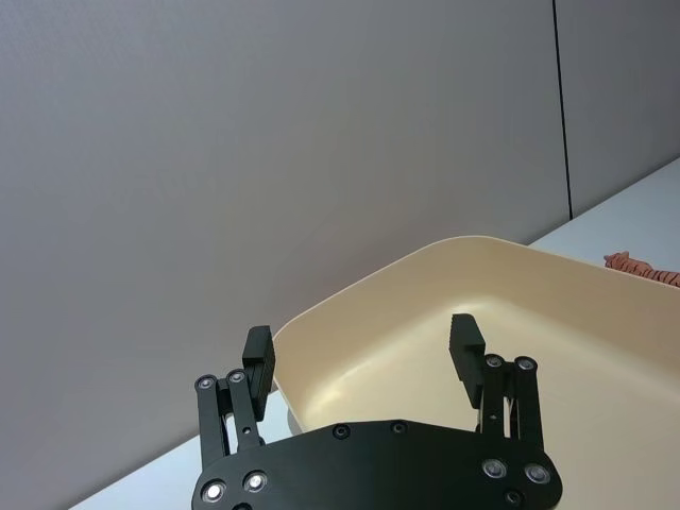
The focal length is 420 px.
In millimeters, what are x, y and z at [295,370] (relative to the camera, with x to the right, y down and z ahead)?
(-40, 105, 363)

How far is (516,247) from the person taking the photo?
37.5cm

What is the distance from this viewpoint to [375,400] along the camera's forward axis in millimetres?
356

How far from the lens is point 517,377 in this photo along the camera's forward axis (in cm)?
15.0

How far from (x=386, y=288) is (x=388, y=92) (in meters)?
0.185

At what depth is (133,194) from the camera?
312mm

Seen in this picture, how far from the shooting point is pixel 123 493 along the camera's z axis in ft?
1.112

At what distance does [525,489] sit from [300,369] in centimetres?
27.8

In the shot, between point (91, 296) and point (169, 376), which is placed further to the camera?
point (169, 376)

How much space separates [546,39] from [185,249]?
0.445 meters

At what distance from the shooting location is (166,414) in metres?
0.363

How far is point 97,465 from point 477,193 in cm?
45.0

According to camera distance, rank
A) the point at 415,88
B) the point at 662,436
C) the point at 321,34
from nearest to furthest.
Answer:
1. the point at 662,436
2. the point at 321,34
3. the point at 415,88

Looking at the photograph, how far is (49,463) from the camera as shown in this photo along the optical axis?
328 millimetres

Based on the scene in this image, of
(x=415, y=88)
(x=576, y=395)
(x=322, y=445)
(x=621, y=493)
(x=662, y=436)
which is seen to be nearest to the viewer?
(x=322, y=445)

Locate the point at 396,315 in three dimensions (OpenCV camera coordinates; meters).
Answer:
(0.054, 0.066, 0.415)

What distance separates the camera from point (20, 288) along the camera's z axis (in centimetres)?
29.3

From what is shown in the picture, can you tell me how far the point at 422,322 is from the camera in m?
0.425

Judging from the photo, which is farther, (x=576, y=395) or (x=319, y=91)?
(x=319, y=91)

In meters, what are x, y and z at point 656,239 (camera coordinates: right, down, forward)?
(0.352, -0.010, 0.463)

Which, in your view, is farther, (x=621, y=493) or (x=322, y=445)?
(x=621, y=493)

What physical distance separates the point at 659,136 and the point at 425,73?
43.2 cm

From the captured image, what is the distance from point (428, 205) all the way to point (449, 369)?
170mm
